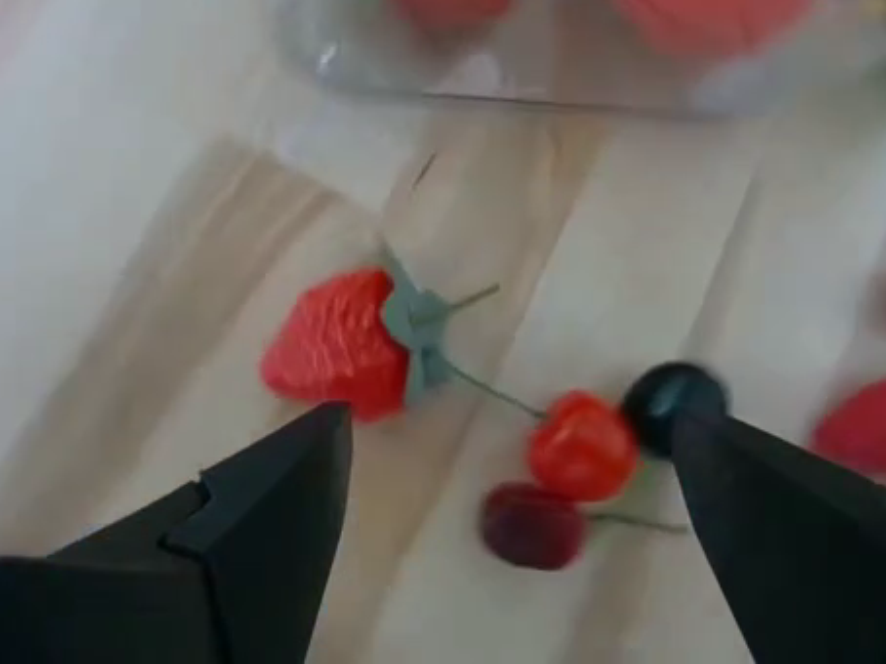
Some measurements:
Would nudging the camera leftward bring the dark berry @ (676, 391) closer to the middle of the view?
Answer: no
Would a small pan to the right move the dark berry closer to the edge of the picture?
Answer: no
